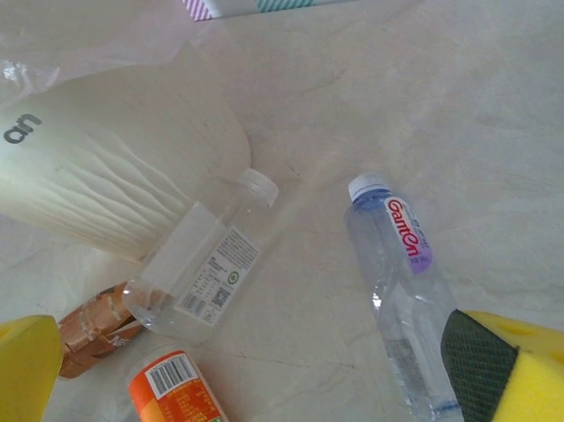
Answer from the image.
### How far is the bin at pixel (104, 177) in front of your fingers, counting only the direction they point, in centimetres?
19.1 cm more.

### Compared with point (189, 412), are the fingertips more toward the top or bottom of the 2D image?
The fingertips are nearer the top of the 2D image than point (189, 412).

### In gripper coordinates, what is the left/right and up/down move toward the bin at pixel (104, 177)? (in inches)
Move the gripper 4.2 in to the left and 1.8 in down.

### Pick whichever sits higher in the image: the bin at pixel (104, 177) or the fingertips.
The bin at pixel (104, 177) is higher in the image.

